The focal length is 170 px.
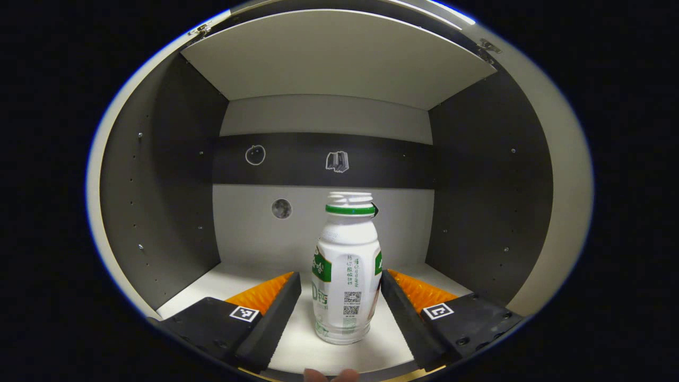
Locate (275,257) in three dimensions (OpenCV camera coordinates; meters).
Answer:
(-0.135, 0.155, 0.322)

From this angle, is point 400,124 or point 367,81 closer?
point 367,81

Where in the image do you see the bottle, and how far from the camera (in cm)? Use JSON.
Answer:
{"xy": [347, 276], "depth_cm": 11.0}

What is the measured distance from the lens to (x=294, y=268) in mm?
328

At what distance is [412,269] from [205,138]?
0.555m

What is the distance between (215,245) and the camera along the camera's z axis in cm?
29.1

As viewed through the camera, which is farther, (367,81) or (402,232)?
(402,232)

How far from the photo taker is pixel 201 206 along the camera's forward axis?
0.253 m

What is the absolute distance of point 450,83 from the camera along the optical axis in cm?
21.3

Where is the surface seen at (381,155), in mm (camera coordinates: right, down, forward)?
(91, -92, 348)

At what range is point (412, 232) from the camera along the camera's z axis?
1.189ft

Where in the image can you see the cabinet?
(159,213)

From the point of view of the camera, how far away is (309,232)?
0.332 meters

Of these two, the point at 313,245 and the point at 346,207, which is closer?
the point at 346,207

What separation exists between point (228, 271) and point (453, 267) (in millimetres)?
480

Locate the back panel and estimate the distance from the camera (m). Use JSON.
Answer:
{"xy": [319, 159], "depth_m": 0.330}

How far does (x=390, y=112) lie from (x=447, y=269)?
0.429 meters

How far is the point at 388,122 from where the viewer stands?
35.0cm

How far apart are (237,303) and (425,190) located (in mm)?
408

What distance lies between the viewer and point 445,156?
31.6 cm
